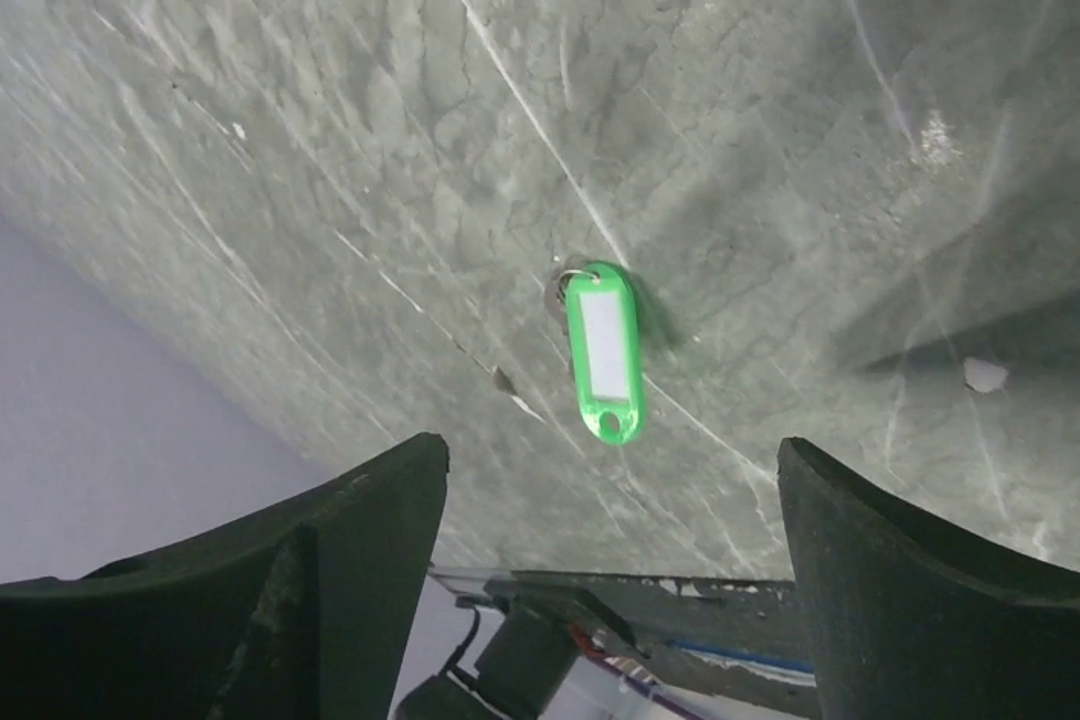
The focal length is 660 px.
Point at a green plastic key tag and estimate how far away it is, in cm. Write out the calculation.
Position in the image: (598, 293)
Endpoints: (595, 262), (616, 444)
Size in the image = √((616 − 595)² + (444 − 262)²) = 183 px
True size ≈ 4.9 cm
Depth = focal length × true size / size in the image = 660 × 4.9 / 183 = 17.7 cm
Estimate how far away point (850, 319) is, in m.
0.14
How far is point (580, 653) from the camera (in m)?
0.49
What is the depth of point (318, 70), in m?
0.18
